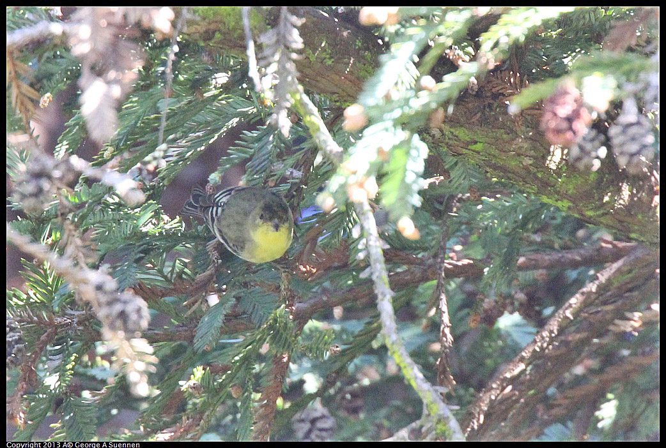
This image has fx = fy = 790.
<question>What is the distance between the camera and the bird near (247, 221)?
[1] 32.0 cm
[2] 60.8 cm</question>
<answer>2</answer>
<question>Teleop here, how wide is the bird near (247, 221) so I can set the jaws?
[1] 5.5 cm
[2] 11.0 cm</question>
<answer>1</answer>
